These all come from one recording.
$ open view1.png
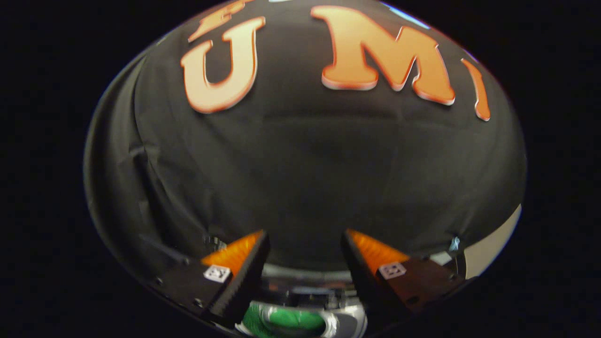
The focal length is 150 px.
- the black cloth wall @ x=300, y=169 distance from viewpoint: 40 cm
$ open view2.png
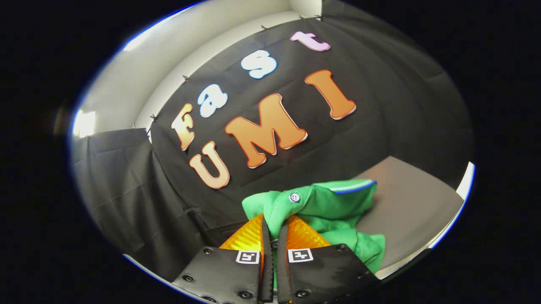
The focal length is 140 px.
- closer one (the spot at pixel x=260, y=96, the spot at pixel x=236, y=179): the spot at pixel x=260, y=96
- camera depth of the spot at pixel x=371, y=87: 53 cm
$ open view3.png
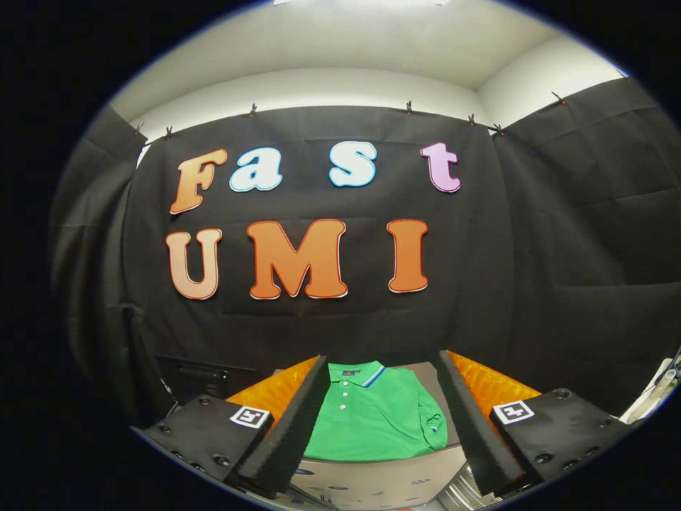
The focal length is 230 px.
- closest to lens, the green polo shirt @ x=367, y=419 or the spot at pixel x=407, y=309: the green polo shirt @ x=367, y=419
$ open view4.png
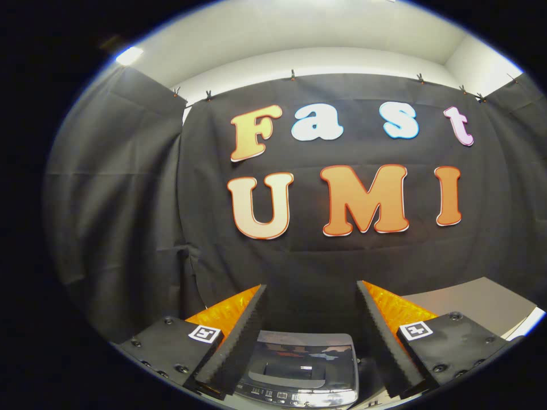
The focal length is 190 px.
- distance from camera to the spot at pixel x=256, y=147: 92 cm
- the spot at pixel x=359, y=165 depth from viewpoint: 72 cm
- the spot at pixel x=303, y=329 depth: 73 cm
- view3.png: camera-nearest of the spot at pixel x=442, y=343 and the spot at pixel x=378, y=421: the spot at pixel x=378, y=421
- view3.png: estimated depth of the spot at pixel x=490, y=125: 114 cm
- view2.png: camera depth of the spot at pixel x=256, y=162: 77 cm
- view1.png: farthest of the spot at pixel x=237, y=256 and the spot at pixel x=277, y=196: the spot at pixel x=277, y=196
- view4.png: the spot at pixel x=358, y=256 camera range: 68 cm
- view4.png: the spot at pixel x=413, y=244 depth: 60 cm
